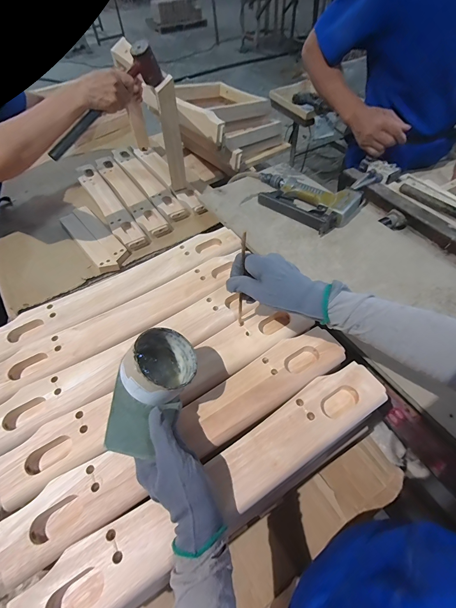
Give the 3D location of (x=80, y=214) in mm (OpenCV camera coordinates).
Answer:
(-464, -279, 900)

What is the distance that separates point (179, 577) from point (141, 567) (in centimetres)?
7.0

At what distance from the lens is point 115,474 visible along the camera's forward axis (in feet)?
1.172

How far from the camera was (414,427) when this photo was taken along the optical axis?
1.681 feet

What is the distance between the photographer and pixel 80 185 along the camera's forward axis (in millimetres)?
1034

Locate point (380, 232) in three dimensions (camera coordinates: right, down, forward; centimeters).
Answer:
(32.1, -15.0, 61.3)

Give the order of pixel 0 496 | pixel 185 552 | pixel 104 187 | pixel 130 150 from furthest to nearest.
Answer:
pixel 130 150, pixel 104 187, pixel 0 496, pixel 185 552

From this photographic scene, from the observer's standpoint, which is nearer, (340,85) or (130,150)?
(340,85)

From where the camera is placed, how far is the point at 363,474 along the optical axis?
0.556 meters

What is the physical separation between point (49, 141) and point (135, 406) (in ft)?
1.877

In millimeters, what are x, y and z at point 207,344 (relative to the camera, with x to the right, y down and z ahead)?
(-33, 65, 457)

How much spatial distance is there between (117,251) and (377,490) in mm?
792

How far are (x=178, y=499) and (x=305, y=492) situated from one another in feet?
1.164

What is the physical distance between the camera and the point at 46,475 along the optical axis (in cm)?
35.8

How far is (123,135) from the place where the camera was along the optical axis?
1306 mm

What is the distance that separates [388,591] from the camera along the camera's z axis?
244mm

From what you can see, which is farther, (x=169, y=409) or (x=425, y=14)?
(x=425, y=14)

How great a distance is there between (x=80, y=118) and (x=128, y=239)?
291 millimetres

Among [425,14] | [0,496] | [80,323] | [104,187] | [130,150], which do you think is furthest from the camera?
[130,150]

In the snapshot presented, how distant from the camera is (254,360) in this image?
0.444m

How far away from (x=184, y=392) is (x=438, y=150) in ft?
3.631

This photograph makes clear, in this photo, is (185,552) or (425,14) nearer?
(185,552)

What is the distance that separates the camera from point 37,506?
0.341m
